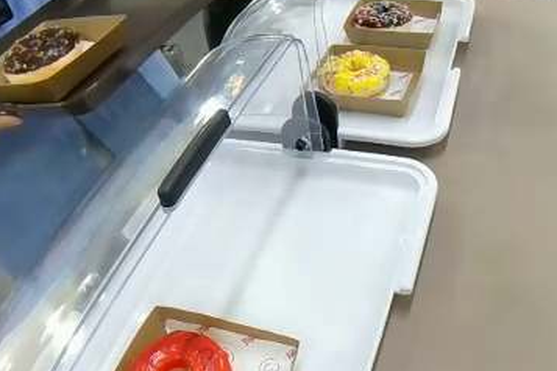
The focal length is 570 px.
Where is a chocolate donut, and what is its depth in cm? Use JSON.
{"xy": [386, 13], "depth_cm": 83.3}
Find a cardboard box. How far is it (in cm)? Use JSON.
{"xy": [423, 8], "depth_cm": 88.2}
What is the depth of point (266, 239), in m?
0.577
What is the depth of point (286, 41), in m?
0.486
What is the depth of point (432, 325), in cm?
50.0
